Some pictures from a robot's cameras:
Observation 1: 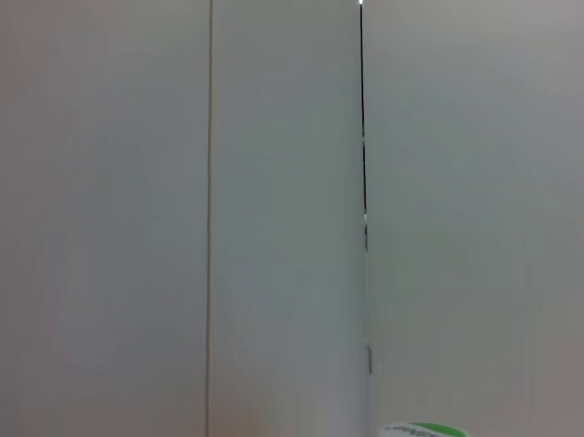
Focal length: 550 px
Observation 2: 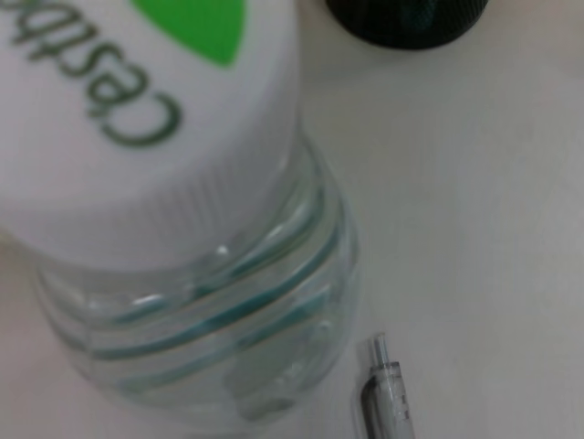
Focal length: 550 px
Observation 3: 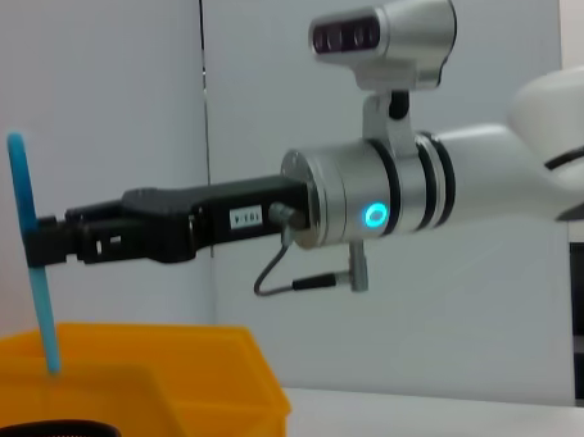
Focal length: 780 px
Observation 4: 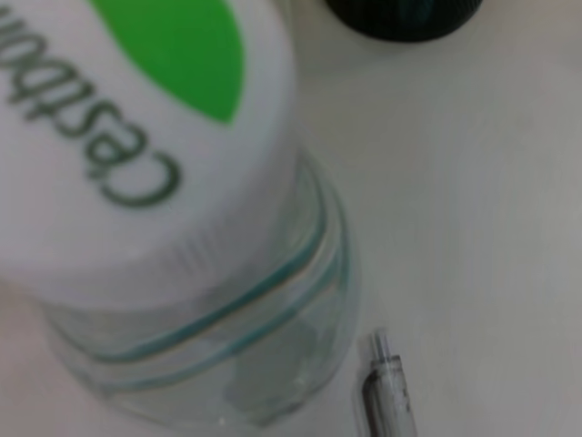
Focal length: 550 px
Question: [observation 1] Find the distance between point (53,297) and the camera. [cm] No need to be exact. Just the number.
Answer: 40

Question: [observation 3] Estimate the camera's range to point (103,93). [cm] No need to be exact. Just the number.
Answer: 74

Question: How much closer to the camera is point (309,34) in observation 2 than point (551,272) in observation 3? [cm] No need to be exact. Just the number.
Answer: 56

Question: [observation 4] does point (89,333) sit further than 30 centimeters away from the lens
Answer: no

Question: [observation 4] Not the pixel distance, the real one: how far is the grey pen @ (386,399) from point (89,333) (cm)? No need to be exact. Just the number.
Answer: 11

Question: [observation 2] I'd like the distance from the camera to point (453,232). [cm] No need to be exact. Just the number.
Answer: 23

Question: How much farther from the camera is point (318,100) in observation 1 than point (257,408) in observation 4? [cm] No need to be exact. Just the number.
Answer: 58

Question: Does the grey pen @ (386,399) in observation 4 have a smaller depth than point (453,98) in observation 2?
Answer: yes

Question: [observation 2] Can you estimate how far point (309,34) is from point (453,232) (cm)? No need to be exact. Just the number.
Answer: 11

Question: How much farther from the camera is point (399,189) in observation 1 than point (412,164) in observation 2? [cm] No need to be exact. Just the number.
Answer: 64

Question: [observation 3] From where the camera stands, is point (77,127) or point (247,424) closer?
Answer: point (247,424)

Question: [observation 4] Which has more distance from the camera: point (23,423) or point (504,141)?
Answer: point (504,141)

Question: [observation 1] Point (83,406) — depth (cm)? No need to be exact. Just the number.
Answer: 41

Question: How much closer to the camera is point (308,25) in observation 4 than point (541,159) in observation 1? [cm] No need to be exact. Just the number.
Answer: 52

